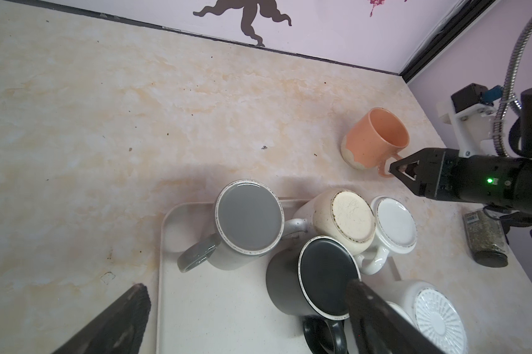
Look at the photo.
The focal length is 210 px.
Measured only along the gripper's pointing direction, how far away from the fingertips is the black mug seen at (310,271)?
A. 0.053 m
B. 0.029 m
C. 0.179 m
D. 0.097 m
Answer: D.
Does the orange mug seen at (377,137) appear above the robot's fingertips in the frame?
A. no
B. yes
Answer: B.
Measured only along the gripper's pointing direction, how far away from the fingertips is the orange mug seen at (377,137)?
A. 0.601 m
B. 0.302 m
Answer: B.
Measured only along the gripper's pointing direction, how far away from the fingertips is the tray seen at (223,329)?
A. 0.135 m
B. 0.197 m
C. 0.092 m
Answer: C.
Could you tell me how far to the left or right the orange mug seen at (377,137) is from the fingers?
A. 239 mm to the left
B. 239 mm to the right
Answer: B.
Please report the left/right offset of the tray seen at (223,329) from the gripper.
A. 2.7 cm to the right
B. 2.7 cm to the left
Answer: B.
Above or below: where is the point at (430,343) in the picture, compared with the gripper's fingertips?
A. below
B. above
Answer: A.
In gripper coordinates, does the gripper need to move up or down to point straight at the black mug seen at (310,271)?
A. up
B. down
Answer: B.
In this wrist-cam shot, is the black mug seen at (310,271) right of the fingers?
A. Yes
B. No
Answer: A.
